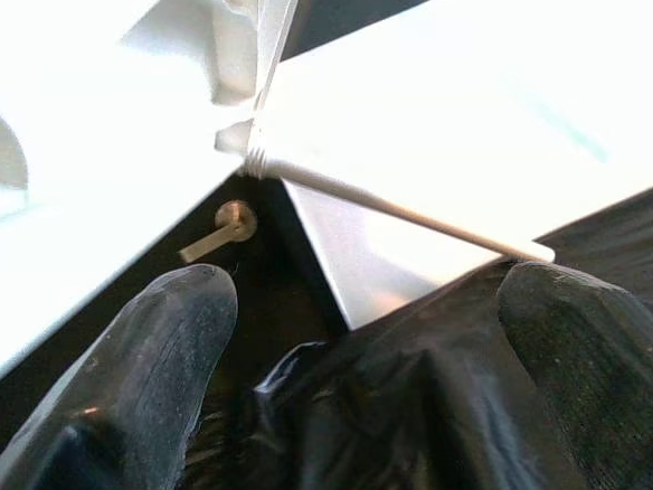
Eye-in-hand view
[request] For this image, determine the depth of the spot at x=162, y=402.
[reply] Roughly 6.7 cm.
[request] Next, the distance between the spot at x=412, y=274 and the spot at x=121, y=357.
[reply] roughly 60.7 cm
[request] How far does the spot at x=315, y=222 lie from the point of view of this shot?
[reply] Close to 62.4 cm.
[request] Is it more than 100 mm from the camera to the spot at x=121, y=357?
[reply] Nope
